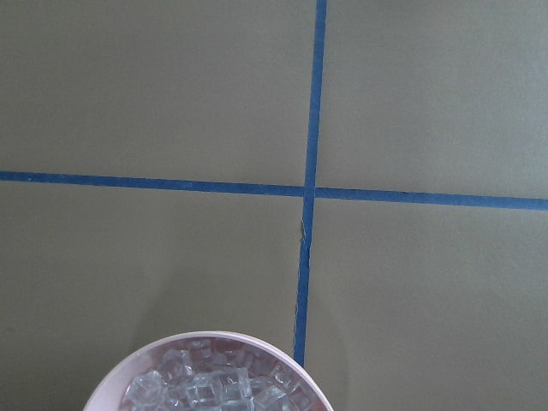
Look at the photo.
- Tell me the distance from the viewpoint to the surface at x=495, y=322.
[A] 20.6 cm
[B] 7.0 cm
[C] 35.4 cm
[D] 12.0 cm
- [C]
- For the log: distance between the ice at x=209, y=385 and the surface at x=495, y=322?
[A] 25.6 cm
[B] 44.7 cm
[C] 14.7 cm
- [A]
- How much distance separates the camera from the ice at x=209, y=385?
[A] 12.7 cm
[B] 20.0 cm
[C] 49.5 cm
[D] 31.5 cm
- [D]
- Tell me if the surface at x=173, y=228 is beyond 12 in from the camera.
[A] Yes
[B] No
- [A]
